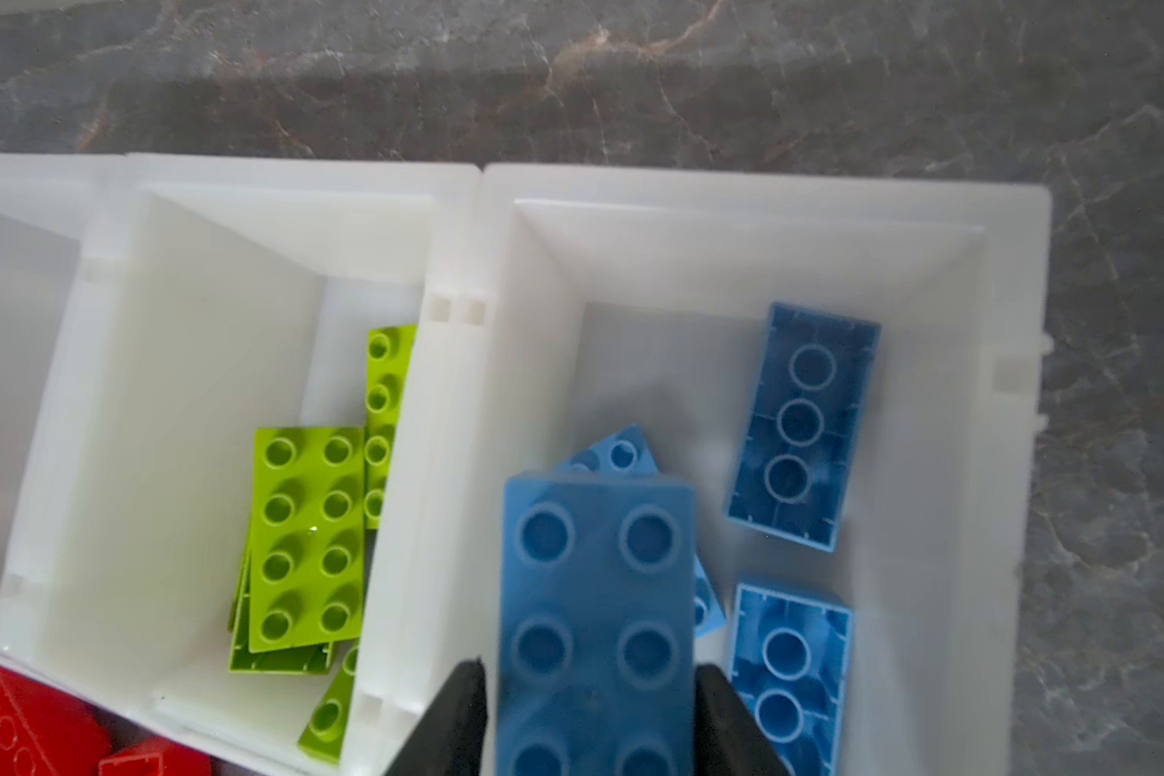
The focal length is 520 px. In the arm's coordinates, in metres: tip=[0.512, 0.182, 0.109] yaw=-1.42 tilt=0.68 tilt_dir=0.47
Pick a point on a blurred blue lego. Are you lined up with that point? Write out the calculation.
Blurred blue lego: pixel (594, 568)
Spot straight below the gripper: (584, 686)
Error right in the picture ≈ 0.006 m
Error up in the picture ≈ 0.022 m
Picture right, in the arm's axes = (cos(yaw), sin(yaw)) = (cos(-1.42), sin(-1.42)) = (0.150, -0.989)
Picture up, in the arm's axes = (-sin(yaw), cos(yaw)) = (0.989, 0.150)
Move = error right × picture right + error up × picture up = 0.006 × (0.150, -0.989) + 0.022 × (0.989, 0.150) = (0.023, -0.003) m
New position = tip + move = (0.512, 0.182) + (0.023, -0.003) = (0.535, 0.179) m
Length of the move = √(0.023² + (-0.003)²) = 0.023 m
Lined up (within 0.02 m)? 0.023 ≥ 0.02, so no
